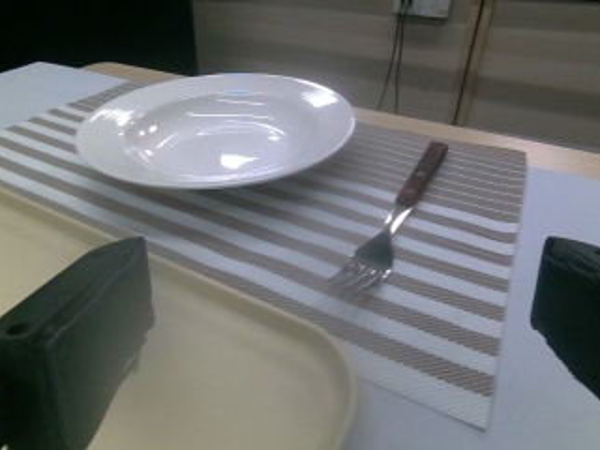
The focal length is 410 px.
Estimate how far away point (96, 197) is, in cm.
29.0
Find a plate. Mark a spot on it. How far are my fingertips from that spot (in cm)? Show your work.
Where the fingertips would meet: pixel (337, 248), depth ≈ 11.2 cm
Plate: pixel (231, 130), depth ≈ 36.5 cm
Ahead = object depth - fingertip depth = 36.5 - 11.2 = 25.3 cm
Right of the fingertips ≈ -7.4 cm
Down from the fingertips ≈ -9.1 cm
Distance = √(ahead² + right² + down²) = √(25.3² + (-7.4)² + (-9.1)²) = 27.9 cm
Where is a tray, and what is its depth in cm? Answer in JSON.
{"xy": [242, 381], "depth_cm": 17.3}
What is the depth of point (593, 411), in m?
0.17
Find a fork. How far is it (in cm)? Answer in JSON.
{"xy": [364, 272], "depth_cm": 23.0}
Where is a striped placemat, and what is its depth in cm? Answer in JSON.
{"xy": [265, 237], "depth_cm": 25.6}
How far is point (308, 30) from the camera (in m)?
1.41
